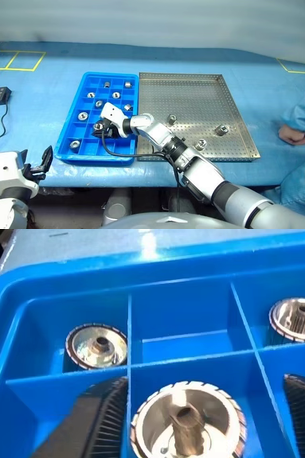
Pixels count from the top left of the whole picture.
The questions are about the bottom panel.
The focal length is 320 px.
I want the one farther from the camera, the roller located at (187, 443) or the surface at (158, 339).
The surface at (158, 339).
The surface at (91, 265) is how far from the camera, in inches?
6.5 in.
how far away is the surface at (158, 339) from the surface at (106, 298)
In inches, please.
1.6 in.
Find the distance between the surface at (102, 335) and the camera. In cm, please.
16.6 cm.
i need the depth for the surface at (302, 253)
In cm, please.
16.0 cm.
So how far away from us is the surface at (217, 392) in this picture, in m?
0.119 m.
